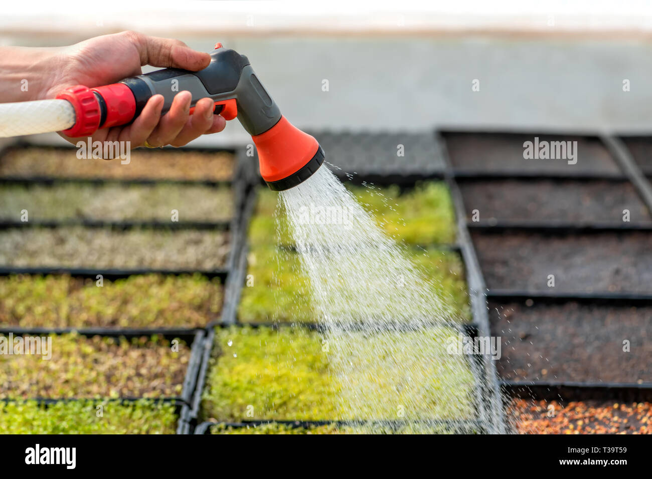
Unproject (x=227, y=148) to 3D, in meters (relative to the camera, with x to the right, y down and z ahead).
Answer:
(-0.63, -0.58, 3.95)

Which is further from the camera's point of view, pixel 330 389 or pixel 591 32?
pixel 591 32

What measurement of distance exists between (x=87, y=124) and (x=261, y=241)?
1745 millimetres

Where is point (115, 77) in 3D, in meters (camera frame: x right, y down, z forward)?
(-0.62, -0.48, 1.83)

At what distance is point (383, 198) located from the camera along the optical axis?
3455 millimetres

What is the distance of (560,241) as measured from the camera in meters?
3.11

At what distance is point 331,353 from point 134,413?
0.75 m

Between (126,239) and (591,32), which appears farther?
(591,32)

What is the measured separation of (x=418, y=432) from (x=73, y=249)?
198 centimetres

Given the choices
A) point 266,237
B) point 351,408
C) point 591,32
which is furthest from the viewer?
point 591,32

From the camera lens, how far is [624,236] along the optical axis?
3.11 metres

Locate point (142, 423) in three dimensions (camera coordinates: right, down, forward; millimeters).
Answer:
(-611, 612, 2062)

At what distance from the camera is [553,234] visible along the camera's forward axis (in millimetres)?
3152

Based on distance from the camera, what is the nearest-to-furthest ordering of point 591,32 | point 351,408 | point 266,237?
point 351,408 < point 266,237 < point 591,32

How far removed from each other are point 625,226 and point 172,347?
225cm

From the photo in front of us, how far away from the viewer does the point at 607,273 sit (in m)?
2.87

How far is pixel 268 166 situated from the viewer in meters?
1.67

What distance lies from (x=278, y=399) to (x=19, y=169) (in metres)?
2.45

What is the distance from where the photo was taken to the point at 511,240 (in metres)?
3.12

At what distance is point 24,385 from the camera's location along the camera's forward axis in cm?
226

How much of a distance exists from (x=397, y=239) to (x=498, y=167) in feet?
3.50

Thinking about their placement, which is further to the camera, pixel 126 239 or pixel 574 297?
pixel 126 239

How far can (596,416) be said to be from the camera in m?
2.12
